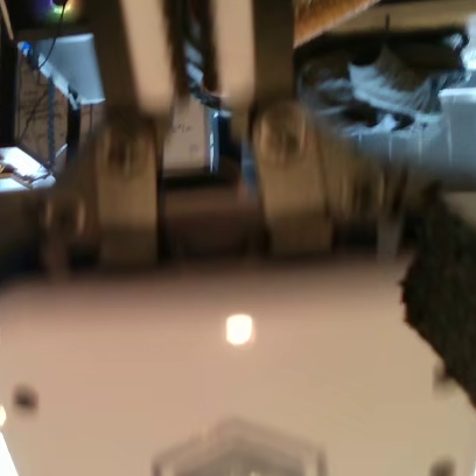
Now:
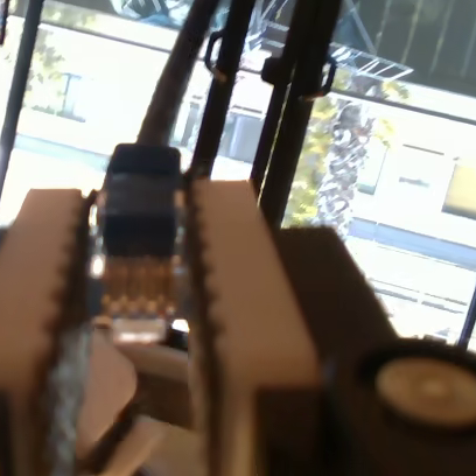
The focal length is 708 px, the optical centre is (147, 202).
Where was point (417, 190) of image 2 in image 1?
hidden
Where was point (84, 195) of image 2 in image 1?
moved
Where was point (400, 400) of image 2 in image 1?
on the gripper
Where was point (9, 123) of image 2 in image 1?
hidden
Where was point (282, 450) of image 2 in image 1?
on the gripper
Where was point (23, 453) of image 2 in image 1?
on the gripper
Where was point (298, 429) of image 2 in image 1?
on the gripper
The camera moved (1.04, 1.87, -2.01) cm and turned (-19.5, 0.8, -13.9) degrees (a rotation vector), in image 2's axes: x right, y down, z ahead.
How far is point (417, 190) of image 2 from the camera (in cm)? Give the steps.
Match in image 1: hidden, so can't triangulate
Depth by eye ≈ 302.4 cm
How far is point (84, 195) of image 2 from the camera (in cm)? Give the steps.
Match in image 1: it moved, so can't triangulate
Depth by eye ≈ 11.2 cm
